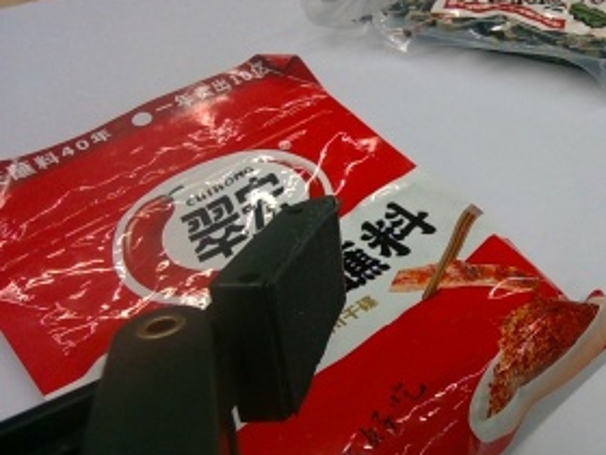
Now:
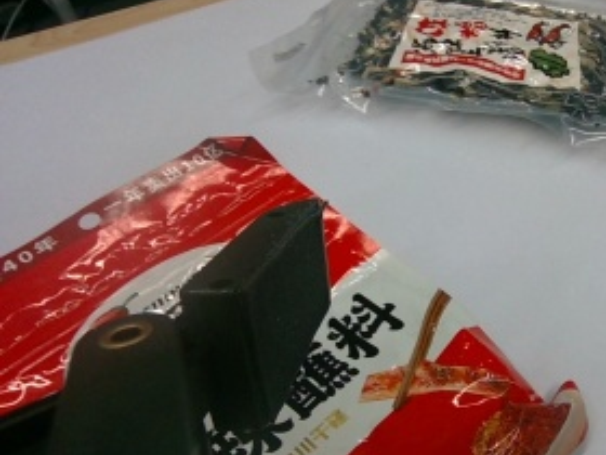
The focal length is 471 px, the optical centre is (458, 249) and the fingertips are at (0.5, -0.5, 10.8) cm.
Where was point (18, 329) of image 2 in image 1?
[72, 206]
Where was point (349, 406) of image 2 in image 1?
[379, 294]
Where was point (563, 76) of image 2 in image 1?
[604, 28]
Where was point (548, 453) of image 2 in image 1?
[575, 346]
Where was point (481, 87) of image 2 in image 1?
[521, 32]
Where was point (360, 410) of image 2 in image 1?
[390, 298]
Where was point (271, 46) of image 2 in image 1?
out of view
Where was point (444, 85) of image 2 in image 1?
[485, 28]
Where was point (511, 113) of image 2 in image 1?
[551, 55]
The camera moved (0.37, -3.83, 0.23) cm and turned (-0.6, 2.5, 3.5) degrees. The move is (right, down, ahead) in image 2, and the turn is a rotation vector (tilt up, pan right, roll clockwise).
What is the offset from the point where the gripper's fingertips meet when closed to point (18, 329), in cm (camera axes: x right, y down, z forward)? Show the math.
Match in image 1: (72, 206)
Lens distortion: small
Corrected for the turn = (72, 206) rotated by (0.6, -2.5, -3.5) degrees = (34, 225)
Shift in y = 225 - 329 = -104 px
Pixels from centre = 225 - 249 = -24 px
Depth = (focal length * move down - pixels from centre * move ahead) / shift = (471 * (-3.83) - (-24) * 0.23) / (-104) = (-1803.93 - (-5.52)) / (-104) = -1798.41 / (-104) = 17.3 cm
Right of the camera ~ -16.4 cm
Down from the camera ~ 3.0 cm
From the fingertips = (right, down, depth) - fingertips = (-16.4, 3.0, 17.3) - (0.5, -0.5, 10.8) = (-16.9, 3.5, 6.5) cm
Is that point where the fingertips would close? no
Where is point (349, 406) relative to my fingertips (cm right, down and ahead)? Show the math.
Match in image 1: (379, 294)
Lens distortion: small
Corrected for the turn = (379, 294) rotated by (0.6, -2.5, -3.5) degrees = (361, 295)
Shift in y = 295 - 406 = -111 px
Pixels from centre = 295 - 249 = 46 px
Depth = (focal length * move down - pixels from centre * move ahead) / shift = (471 * (-3.83) - 46 * 0.23) / (-111) = (-1803.93 - 10.58) / (-111) = -1814.51 / (-111) = 16.3 cm
Right of the camera = (x - centre x) * depth / focal length = (349 - 458) * 16.3 / 471 = -3.8 cm
Down from the camera = (y - centre y) * depth / focal length = (406 - 249) * 16.3 / 471 = 5.4 cm
From the fingertips = (right, down, depth) - fingertips = (-3.8, 5.4, 16.3) - (0.5, -0.5, 10.8) = (-4.3, 5.9, 5.5) cm
Is that point where the fingertips would close? no
